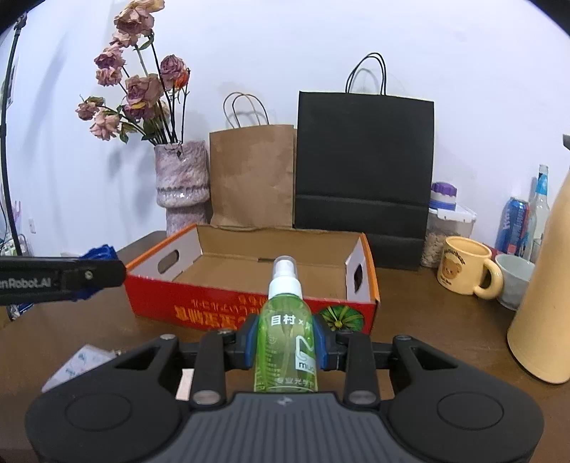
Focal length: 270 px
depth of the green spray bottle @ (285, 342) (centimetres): 11.5
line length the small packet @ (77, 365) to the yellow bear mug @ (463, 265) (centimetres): 55.3
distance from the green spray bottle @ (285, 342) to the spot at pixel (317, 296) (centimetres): 29.4
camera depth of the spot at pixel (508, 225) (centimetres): 46.0
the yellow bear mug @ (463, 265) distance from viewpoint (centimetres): 37.7
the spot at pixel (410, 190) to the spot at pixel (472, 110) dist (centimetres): 29.1
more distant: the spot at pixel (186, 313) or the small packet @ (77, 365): spot at pixel (186, 313)
